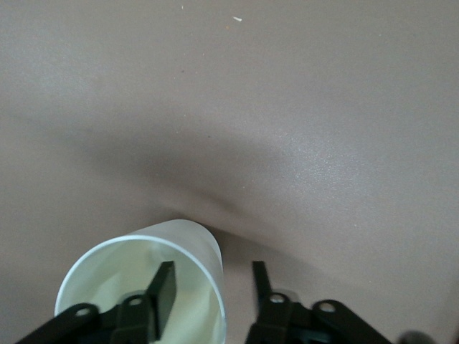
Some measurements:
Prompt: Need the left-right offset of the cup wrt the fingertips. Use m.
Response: left 0.06

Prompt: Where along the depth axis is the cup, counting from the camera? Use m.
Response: 0.17

